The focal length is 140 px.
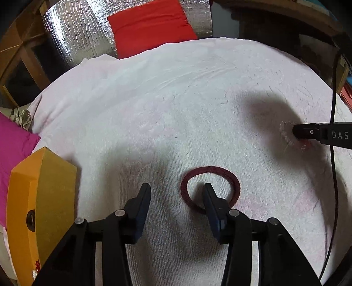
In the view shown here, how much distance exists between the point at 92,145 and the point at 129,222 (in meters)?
0.167

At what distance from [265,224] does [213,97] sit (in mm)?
177

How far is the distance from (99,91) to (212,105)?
289 millimetres

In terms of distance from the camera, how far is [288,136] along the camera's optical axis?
0.446 feet

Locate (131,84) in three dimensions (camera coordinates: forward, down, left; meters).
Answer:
(0.277, -0.131, 0.097)

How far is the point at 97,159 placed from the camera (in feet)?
0.568

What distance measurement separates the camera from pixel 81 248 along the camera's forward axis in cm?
4.1

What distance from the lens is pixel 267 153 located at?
13.1 cm

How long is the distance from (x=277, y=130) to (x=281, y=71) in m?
0.221

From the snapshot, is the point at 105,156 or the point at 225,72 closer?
the point at 105,156

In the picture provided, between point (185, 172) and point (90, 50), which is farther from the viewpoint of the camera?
point (90, 50)

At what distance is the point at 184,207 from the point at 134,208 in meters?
0.054

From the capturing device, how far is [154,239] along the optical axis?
0.104 metres

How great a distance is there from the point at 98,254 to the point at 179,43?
23.45 inches

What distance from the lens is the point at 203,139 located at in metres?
0.156

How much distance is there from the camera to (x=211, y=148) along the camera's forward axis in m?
0.148

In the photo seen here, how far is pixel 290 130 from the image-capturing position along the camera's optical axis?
0.141 meters

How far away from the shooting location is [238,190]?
0.115 m

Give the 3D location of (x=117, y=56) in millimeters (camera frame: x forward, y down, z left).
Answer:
(546, -429, 282)

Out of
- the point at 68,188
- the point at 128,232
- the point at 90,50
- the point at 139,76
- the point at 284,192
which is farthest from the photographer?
the point at 90,50

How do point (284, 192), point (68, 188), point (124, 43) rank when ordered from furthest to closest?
point (124, 43) → point (68, 188) → point (284, 192)

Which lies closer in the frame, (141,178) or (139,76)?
(141,178)

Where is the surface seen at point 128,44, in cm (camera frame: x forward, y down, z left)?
(51.8, -47.5, 22.3)
